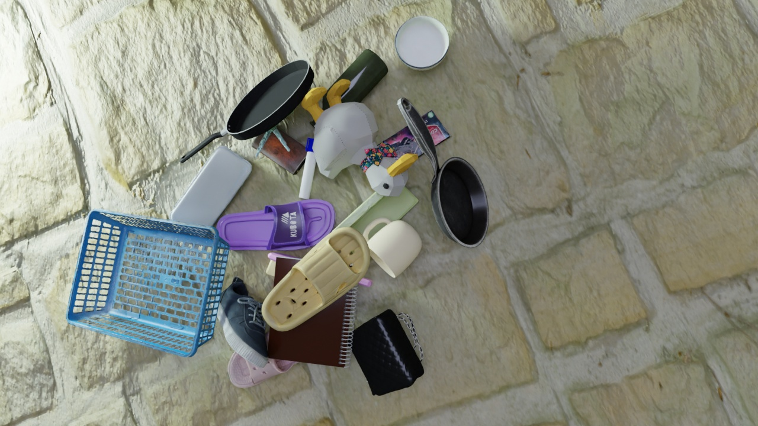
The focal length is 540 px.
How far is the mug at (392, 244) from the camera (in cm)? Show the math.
Opposite edges: (371, 221), (411, 263)
Real size parallel to the image plane ≈ 12.1 cm
Size in pixels = √((411 - 371)² + (263 - 221)²) = 58 px
Depth = focal length × real size / size in pixels = 540 × 12.1 / 58 = 112.7 cm
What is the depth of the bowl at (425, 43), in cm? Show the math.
Opposite edges: (394, 43), (449, 43)
Real size parallel to the image plane ≈ 12.1 cm
Size in pixels = 449 - 394 = 55 px
Depth = focal length × real size / size in pixels = 540 × 12.1 / 55 = 118.8 cm
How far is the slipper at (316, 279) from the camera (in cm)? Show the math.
Opposite edges: (267, 323), (365, 240)
Real size parallel to the image plane ≈ 25.0 cm
Size in pixels = √((365 - 267)² + (323 - 240)²) = 128 px
Depth = focal length × real size / size in pixels = 540 × 25.0 / 128 = 105.5 cm
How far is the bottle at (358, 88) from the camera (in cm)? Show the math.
Opposite edges: (376, 54), (323, 110)
Real size parallel to the image plane ≈ 17.0 cm
Size in pixels = √((376 - 323)² + (110 - 54)²) = 77 px
Depth = focal length × real size / size in pixels = 540 × 17.0 / 77 = 119.2 cm
